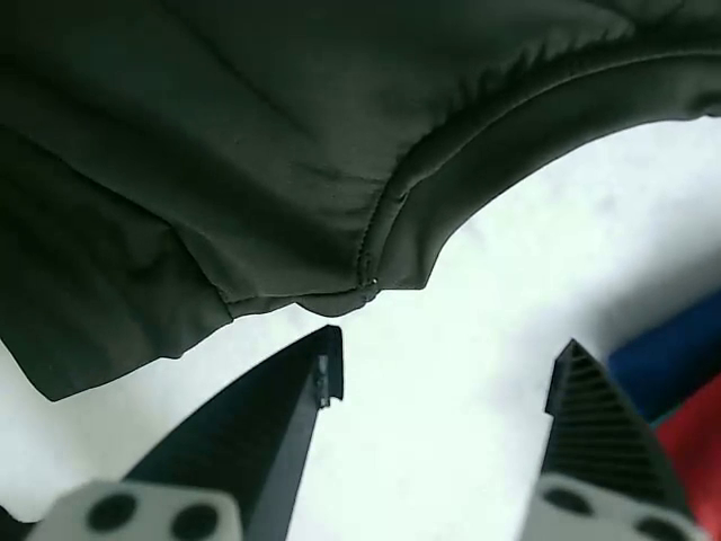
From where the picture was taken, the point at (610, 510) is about 7.3 cm away.
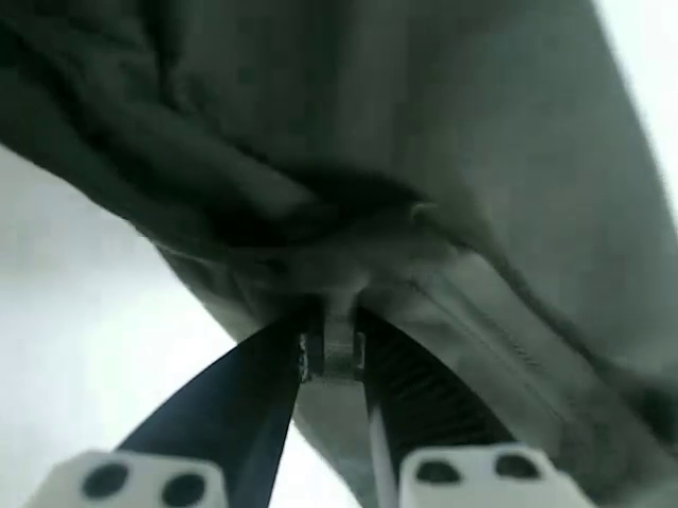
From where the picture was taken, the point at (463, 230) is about 13.2 cm away.
